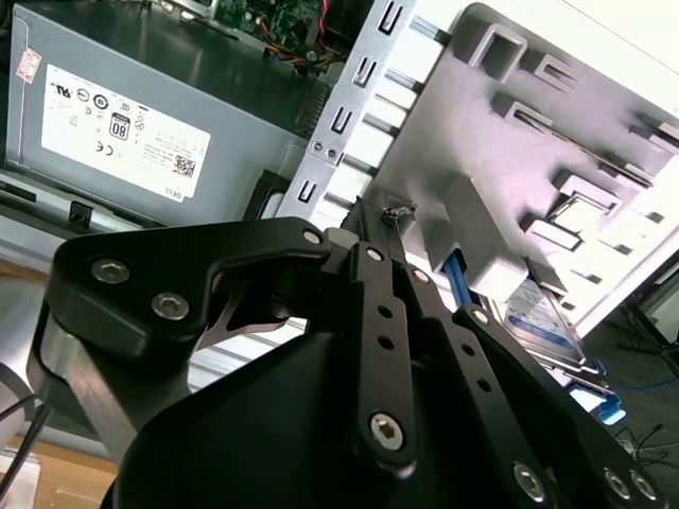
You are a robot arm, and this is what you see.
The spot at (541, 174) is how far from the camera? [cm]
36.4
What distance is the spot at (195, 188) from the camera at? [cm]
21.8
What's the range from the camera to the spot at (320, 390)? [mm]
75
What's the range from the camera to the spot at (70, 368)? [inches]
3.0
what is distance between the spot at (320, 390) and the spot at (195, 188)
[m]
0.169
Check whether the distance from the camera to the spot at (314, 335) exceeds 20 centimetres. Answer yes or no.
No.
